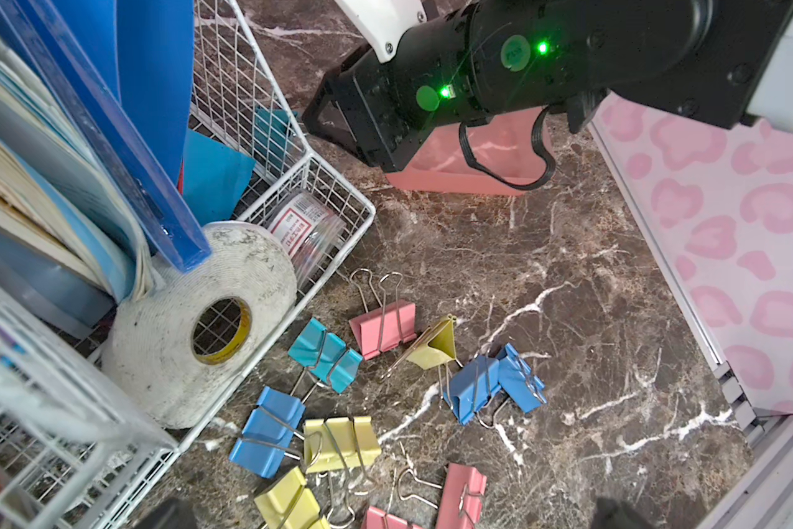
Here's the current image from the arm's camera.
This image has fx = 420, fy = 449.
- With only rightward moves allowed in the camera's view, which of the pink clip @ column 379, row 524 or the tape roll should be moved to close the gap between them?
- The tape roll
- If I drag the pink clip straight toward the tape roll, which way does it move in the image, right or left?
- Left
